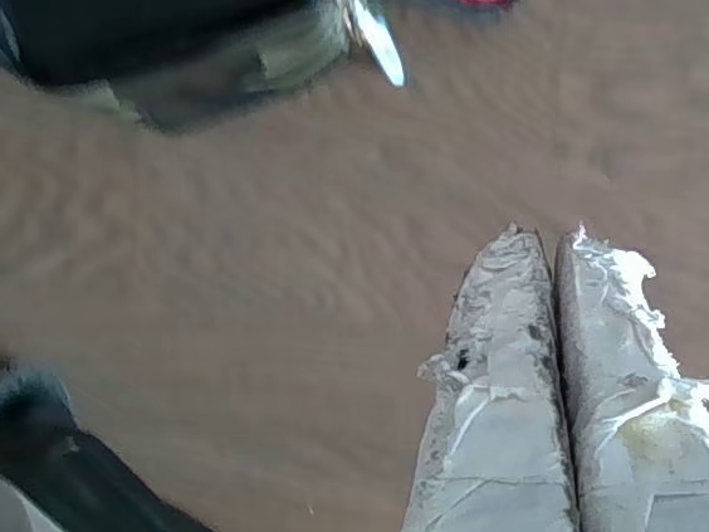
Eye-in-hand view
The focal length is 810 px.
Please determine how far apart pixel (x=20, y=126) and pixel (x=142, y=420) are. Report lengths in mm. 232
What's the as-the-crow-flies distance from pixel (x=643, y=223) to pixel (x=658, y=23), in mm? 142
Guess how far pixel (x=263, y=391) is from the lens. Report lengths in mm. 615
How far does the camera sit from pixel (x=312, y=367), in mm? 608
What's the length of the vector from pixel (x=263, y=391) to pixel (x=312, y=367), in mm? 41
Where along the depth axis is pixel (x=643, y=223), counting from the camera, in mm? 563
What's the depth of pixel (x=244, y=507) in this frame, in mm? 621
